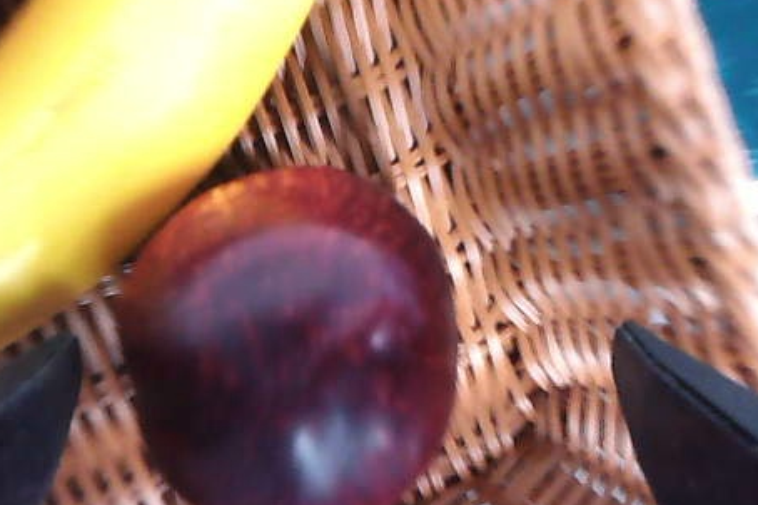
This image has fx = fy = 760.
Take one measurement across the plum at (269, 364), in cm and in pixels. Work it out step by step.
True size ≈ 5.4 cm
Edges: (134, 394), (456, 323)
Size in pixels = √((456 - 134)² + (394 - 323)²) = 330 px
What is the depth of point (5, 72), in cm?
12.5
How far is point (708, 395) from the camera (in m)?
0.095
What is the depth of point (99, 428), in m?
0.168
